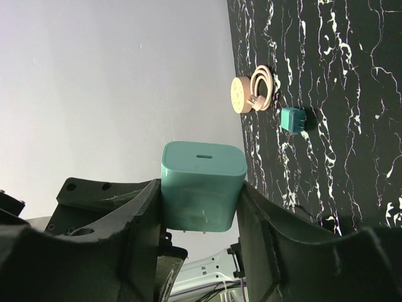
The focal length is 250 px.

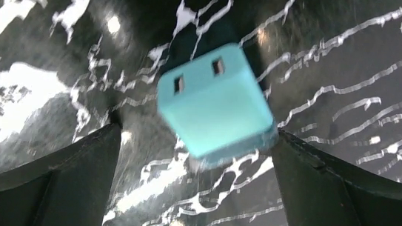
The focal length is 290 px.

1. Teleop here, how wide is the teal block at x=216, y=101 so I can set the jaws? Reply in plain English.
About 1.6 in, judging by the image.
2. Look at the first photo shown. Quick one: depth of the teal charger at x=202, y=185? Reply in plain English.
4.6 in or so.
